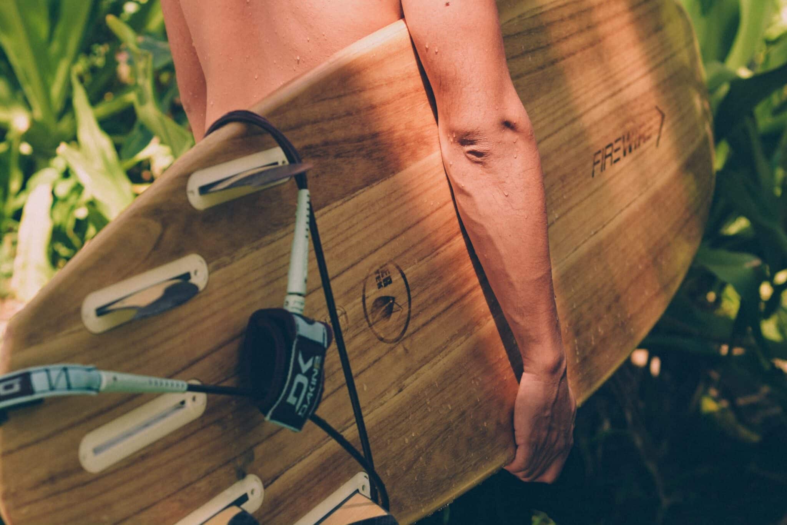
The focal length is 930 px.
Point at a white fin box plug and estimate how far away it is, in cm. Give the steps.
Pixel: (145, 294)
Opposite edges: (82, 319), (206, 269)
Apparent span = √((206 − 82)² + (319 − 269)²) = 134 px
Physical span ≈ 13.3 cm
Depth = focal length × physical span ÷ apparent span = 930 × 13.3 ÷ 134 = 92.3 cm
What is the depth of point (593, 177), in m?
1.39
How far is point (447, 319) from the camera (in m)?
1.17
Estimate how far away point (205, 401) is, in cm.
95.9
